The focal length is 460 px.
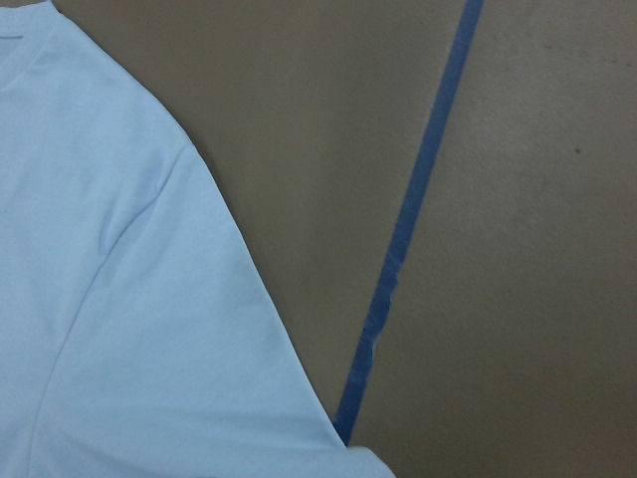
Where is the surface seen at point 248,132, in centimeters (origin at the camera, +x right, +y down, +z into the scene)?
(-4.3, -6.3, 27.6)

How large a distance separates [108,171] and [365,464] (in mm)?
219

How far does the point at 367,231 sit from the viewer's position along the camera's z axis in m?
0.251

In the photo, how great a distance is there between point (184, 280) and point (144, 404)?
2.68 inches

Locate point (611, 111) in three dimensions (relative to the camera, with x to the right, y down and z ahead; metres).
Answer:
(0.160, -0.069, 0.251)

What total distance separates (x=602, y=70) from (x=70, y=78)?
0.325 m

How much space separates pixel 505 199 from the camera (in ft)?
0.808

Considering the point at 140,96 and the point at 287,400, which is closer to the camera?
the point at 287,400

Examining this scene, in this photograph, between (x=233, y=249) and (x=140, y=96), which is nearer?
(x=233, y=249)

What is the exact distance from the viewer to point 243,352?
0.797ft

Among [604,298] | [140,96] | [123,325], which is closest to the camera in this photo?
[604,298]

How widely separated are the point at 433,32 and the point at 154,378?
25.5 centimetres

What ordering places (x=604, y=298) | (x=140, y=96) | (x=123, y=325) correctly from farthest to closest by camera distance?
(x=140, y=96) → (x=123, y=325) → (x=604, y=298)

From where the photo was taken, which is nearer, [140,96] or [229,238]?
[229,238]

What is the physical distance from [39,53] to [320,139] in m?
0.205

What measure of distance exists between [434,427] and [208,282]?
13.9cm

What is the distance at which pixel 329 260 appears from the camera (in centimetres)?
25.0

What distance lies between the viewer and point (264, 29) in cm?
29.3

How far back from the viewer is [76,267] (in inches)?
10.42

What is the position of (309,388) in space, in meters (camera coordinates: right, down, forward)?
(-0.005, 0.077, 0.234)

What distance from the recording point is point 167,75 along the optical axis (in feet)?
0.960

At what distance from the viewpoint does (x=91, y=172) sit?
0.281 meters

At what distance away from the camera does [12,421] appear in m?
0.243
